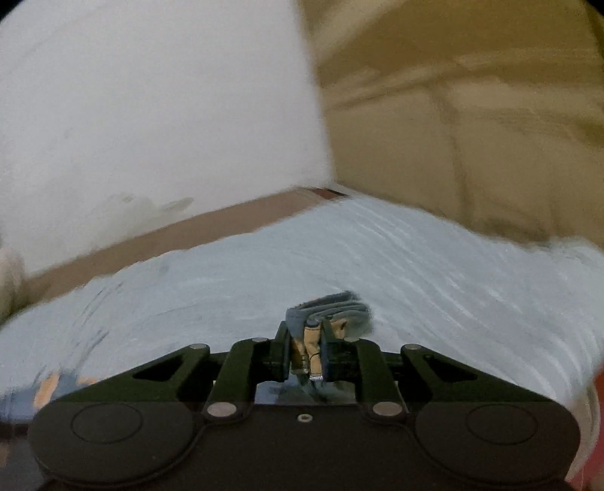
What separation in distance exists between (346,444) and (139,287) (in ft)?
1.782

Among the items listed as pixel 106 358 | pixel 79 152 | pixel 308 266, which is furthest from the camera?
pixel 79 152

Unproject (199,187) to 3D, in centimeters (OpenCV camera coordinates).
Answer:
(-53.6, -36.0, 131.3)

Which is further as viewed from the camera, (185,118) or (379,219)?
(185,118)

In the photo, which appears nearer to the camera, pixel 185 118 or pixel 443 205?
pixel 443 205

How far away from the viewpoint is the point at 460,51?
1.251 ft

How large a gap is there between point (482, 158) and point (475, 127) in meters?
0.065

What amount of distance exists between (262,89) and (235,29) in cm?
39.3

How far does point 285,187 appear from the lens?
1415 millimetres

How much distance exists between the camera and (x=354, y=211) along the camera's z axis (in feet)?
1.850

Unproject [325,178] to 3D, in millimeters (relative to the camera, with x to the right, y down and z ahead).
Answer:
(104, -428, 1443)

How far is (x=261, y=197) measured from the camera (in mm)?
1346

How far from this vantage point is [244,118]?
4.072ft

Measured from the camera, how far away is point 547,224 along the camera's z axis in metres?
0.346

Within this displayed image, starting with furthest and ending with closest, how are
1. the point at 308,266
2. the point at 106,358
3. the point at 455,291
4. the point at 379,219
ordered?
the point at 379,219
the point at 308,266
the point at 106,358
the point at 455,291

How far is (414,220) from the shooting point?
47.4 centimetres

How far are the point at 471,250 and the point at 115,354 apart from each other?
0.487m

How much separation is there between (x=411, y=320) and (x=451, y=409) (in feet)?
0.710

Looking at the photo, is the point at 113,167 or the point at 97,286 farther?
the point at 113,167

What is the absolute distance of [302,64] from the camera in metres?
1.194

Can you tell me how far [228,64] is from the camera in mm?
1116

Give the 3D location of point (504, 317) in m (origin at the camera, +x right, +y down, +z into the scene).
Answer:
(0.173, 0.051, 0.198)

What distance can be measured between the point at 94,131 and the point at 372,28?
1.367 meters
